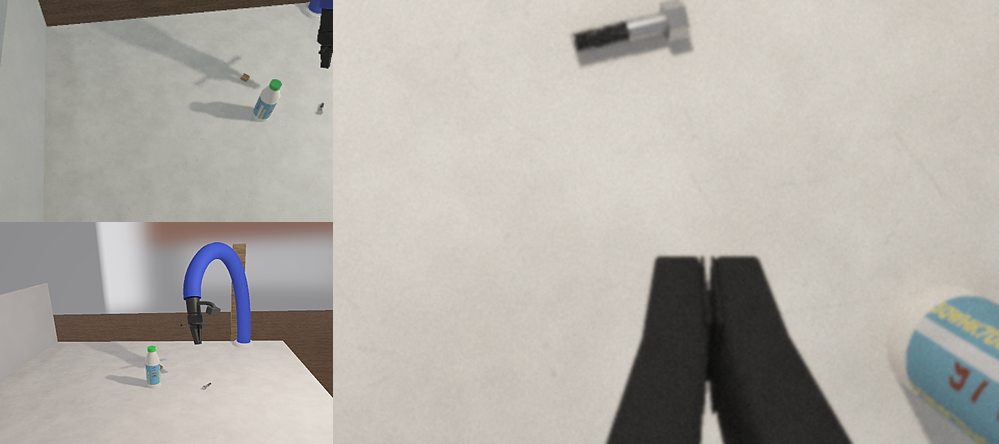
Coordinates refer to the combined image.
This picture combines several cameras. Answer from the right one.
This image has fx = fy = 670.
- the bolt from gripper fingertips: 5.8 in
